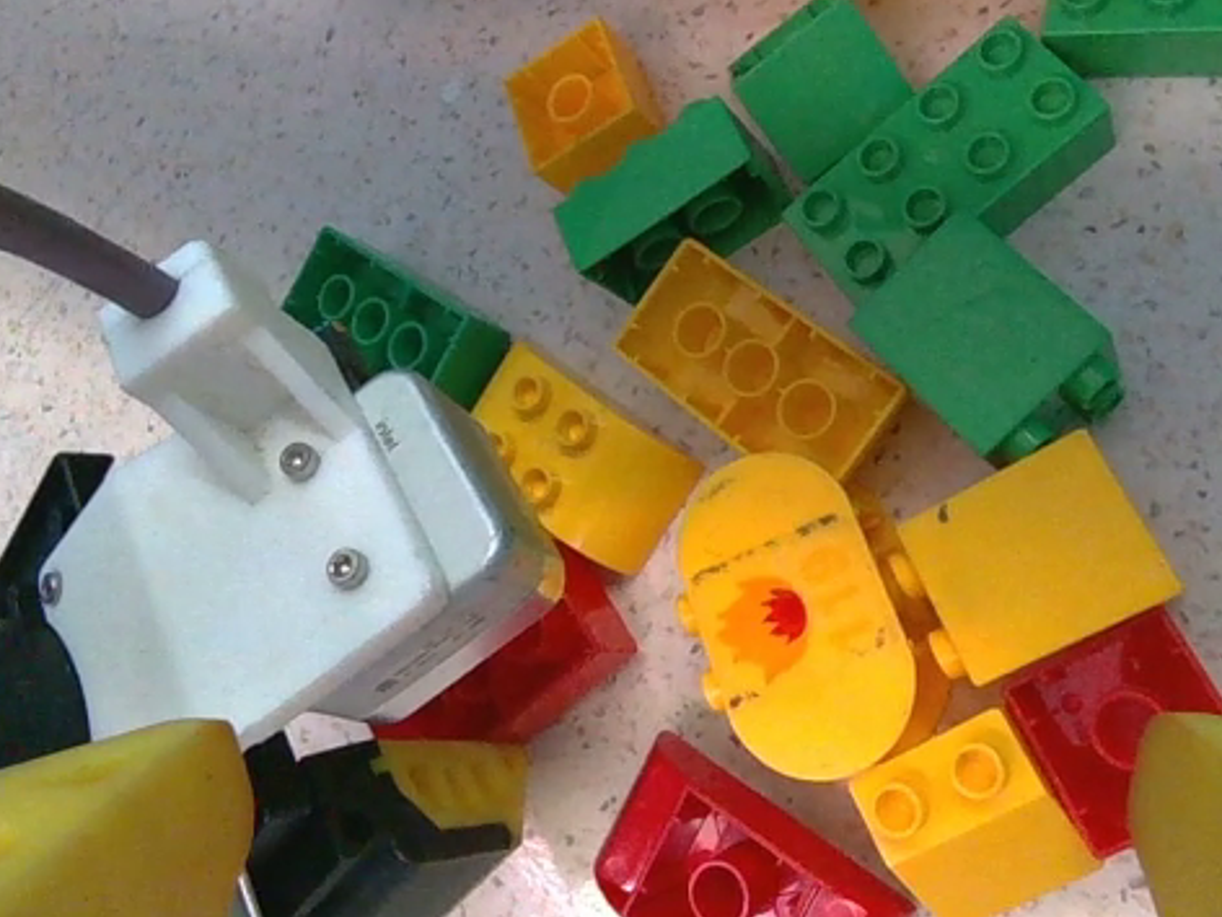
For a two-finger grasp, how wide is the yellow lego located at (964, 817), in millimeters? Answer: about 31 millimeters
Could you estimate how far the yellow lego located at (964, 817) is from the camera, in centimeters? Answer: about 17.5 centimeters
